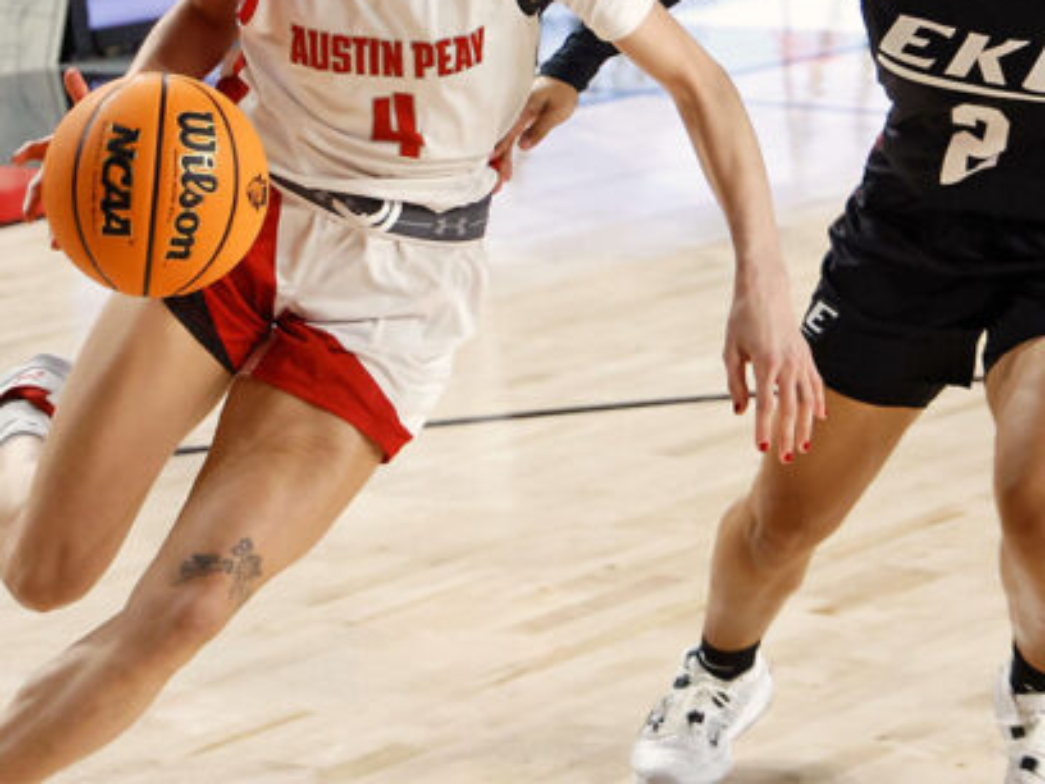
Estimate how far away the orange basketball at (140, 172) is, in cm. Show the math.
Endpoints: (39, 185), (271, 185)
True size ≈ 29.7 cm
Size in pixels = 271 - 39 = 232 px
Focal length ≈ 4740 px
Distance = focal length · true size / size in pixels = 4740 · 29.7 / 232 = 606.8 cm
